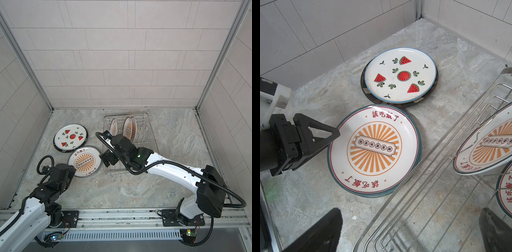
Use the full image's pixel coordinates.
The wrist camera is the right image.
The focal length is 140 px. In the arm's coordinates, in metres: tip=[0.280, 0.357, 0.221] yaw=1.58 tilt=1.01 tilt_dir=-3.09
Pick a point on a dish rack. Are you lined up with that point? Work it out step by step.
Dish rack: at (430, 158)
Going straight down, the gripper lands at: (412, 223)
Error right in the picture ≈ 0.045 m
Error up in the picture ≈ 0.119 m
Picture right, in the arm's axes = (cos(yaw), sin(yaw)) = (cos(1.58), sin(1.58)) = (-0.009, 1.000)
Picture up, in the arm's axes = (-sin(yaw), cos(yaw)) = (-1.000, -0.009)
Move = error right · picture right + error up · picture up = 0.045 · (-0.009, 1.000) + 0.119 · (-1.000, -0.009) = (-0.119, 0.044) m
Target = tip + move = (0.280, 0.357) + (-0.119, 0.044) = (0.161, 0.401) m
Distance to move = √((-0.119)² + 0.044²) = 0.127 m
Lined up (within 0.02 m)? 0.127 ≥ 0.02, so no
